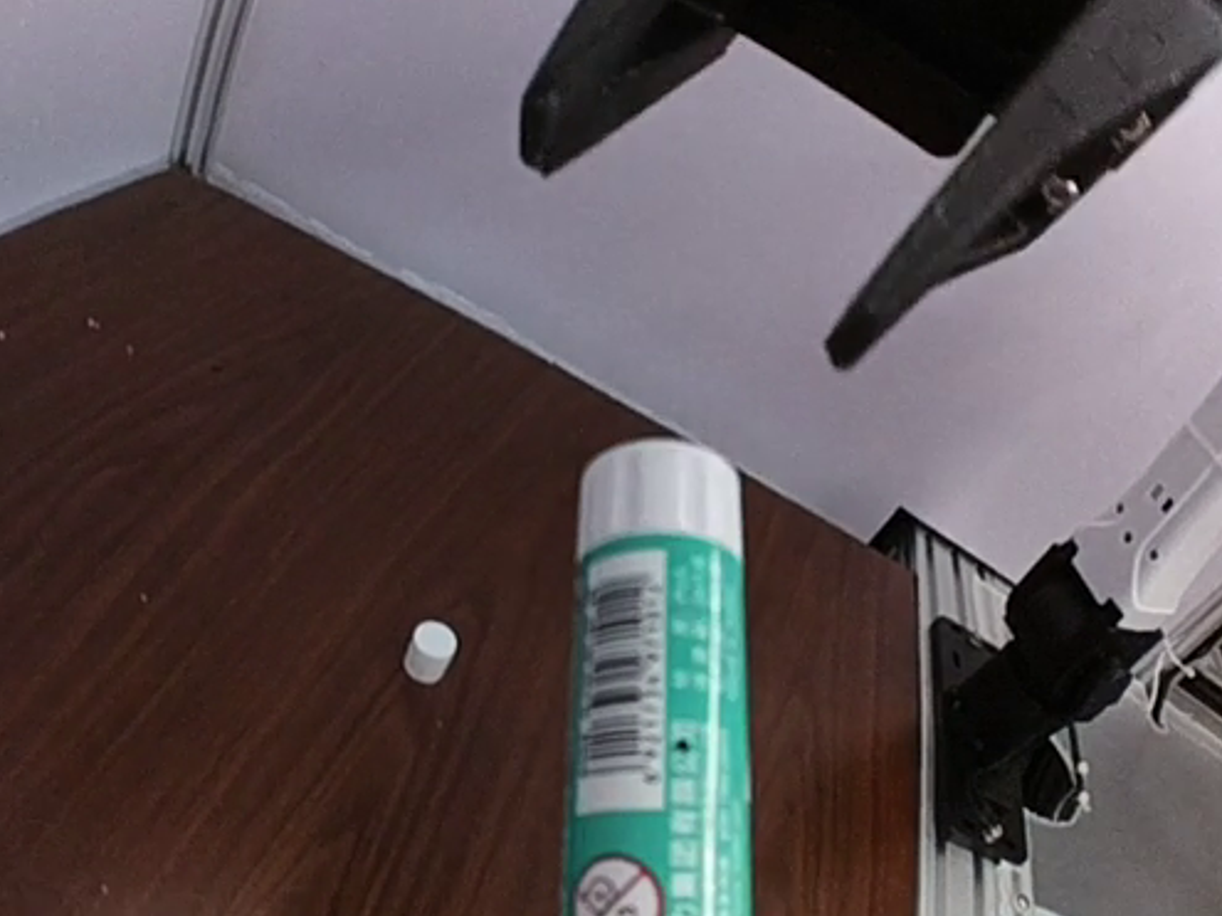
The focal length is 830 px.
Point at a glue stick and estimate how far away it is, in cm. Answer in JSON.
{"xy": [657, 882], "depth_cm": 7.4}
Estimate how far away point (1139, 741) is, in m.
0.619
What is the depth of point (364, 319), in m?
0.538
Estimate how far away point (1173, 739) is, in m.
0.652
